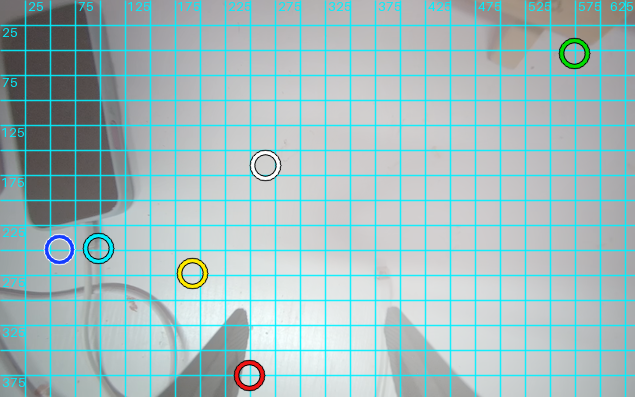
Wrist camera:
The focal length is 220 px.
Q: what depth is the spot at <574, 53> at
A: Looks like 15.9 cm.
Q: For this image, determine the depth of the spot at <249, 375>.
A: Around 16.1 cm.
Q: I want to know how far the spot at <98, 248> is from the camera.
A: Maybe 16.9 cm.
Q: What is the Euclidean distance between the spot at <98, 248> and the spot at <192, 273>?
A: Around 7.6 cm, point to point.
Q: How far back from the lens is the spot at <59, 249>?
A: The spot at <59, 249> sits about 17.0 cm away.
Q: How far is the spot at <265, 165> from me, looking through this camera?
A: Approximately 16.6 cm.
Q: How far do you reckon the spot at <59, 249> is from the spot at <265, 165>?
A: About 17.0 cm.
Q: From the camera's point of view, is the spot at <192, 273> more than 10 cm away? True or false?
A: True
